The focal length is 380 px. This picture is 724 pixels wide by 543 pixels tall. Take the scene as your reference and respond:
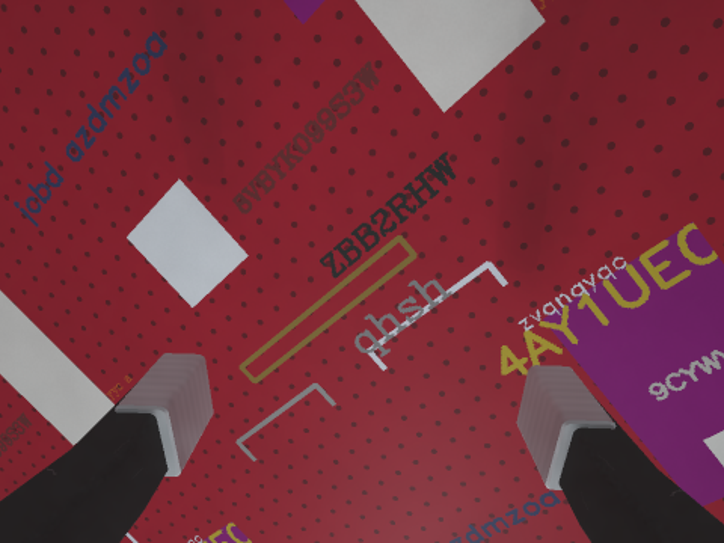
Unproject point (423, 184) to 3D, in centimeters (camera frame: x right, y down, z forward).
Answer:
(1.8, -2.6, 11.4)

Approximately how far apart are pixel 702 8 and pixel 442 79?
6.3cm

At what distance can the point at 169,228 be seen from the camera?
0.433 feet

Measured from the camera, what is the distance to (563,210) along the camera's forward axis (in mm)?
110

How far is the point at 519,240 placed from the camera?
0.373ft

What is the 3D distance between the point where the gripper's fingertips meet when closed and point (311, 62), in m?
0.093

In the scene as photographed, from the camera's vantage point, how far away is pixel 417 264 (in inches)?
4.76

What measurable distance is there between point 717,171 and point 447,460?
0.120m

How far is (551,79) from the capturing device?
0.102 meters

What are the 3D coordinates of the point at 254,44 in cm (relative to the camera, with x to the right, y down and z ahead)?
(-3.1, -6.6, 11.2)

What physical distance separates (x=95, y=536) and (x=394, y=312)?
3.47 inches

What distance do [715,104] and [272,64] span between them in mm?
119

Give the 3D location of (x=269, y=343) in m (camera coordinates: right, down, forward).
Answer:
(-0.033, 0.026, 0.137)

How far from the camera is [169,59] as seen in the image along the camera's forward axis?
4.62 inches

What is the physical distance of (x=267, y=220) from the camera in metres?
0.125

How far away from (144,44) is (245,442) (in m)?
0.141

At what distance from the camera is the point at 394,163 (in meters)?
0.114

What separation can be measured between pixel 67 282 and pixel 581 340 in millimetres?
181

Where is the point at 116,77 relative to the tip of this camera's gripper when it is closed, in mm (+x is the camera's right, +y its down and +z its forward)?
(-78, -92, 20)

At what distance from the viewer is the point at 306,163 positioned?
118 mm
